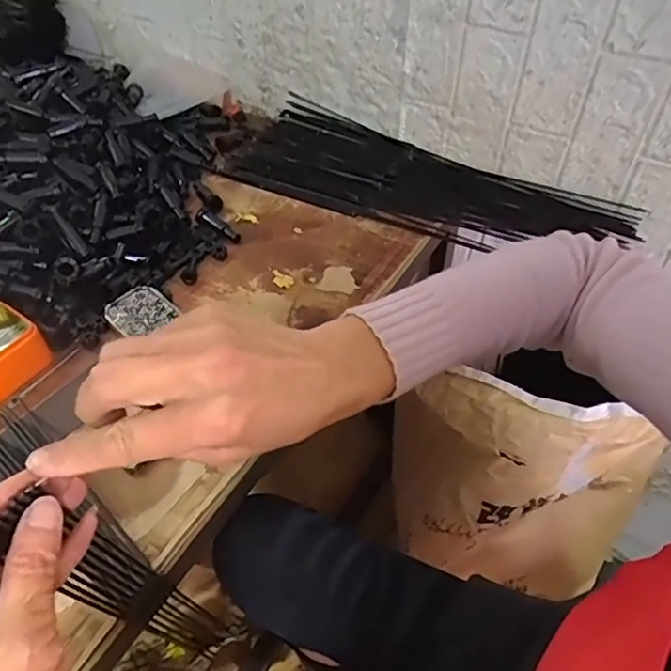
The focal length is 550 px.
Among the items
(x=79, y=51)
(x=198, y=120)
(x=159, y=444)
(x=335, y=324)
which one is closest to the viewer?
(x=159, y=444)

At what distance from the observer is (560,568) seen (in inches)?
40.70

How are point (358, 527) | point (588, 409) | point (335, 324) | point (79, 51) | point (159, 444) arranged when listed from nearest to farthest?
point (159, 444)
point (335, 324)
point (588, 409)
point (79, 51)
point (358, 527)

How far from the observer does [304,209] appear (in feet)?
2.338

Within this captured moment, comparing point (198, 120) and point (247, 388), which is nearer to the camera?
point (247, 388)

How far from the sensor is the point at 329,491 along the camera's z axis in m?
1.115

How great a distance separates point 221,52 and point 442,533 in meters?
0.797

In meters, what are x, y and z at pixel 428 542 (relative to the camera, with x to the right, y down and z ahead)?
(0.146, 0.326, 0.864)

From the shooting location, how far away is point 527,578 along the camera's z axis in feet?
3.337

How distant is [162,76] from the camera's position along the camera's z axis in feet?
2.784

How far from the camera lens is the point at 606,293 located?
0.369 metres

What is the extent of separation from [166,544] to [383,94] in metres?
0.595

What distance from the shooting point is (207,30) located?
804 millimetres

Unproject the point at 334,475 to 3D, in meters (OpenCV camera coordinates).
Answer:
(-0.003, 0.279, 1.096)

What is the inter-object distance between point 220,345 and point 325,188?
52.5cm

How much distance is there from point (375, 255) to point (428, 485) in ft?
1.212

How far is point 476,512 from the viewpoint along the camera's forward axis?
781 mm

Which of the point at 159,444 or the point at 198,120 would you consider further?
the point at 198,120

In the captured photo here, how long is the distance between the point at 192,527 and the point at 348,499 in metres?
0.707

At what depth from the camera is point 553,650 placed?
0.986 feet

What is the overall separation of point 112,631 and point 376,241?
0.477 m

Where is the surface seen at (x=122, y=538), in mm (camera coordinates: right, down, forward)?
(-171, 164, 442)
